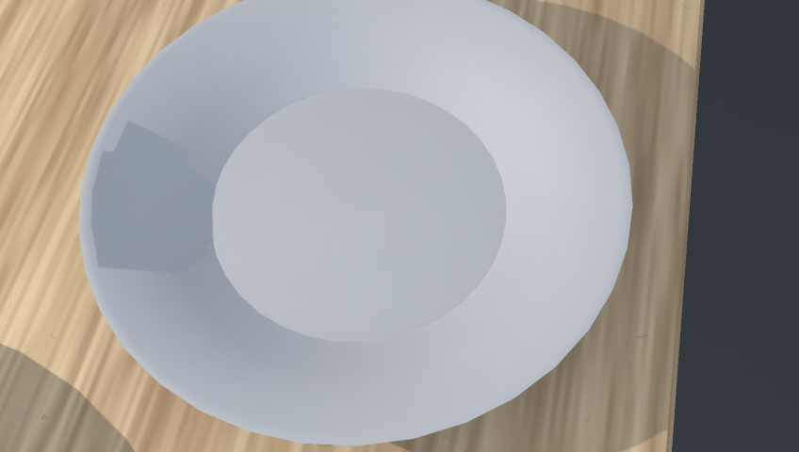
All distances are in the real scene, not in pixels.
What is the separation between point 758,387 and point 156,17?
90.7 cm

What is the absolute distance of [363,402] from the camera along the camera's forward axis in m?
0.268

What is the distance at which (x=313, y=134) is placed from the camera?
329 mm

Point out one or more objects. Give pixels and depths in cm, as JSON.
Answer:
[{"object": "plate", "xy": [355, 215], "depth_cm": 31.2}]

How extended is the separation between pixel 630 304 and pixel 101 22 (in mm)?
224

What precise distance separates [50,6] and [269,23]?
95mm

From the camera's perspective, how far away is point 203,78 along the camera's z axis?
32.9cm

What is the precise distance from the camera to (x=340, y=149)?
326mm

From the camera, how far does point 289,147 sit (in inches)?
12.87

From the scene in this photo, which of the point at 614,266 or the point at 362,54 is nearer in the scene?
the point at 614,266

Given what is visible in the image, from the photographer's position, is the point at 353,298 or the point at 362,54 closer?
the point at 353,298

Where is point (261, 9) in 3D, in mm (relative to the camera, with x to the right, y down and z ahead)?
(-49, -77, 338)

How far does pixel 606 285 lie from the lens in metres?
0.278

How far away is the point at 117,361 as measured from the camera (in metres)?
0.293

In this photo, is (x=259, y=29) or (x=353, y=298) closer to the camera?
(x=353, y=298)

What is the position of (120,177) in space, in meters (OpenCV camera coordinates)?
(-0.090, -0.016, 0.306)

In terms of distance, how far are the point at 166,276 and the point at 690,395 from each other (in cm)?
89.2

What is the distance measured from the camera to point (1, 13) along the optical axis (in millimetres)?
367
